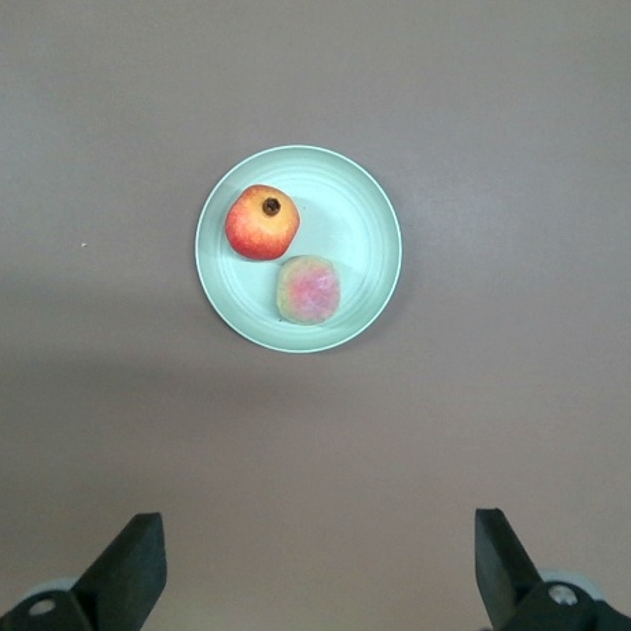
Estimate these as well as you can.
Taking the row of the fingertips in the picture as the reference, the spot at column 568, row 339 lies above it.
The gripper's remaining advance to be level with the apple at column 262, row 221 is 0.358 metres.
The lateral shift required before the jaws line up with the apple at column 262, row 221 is 0.074 metres to the left.
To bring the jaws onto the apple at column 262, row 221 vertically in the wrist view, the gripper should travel 0.122 metres up.
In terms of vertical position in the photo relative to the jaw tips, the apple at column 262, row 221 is further up.
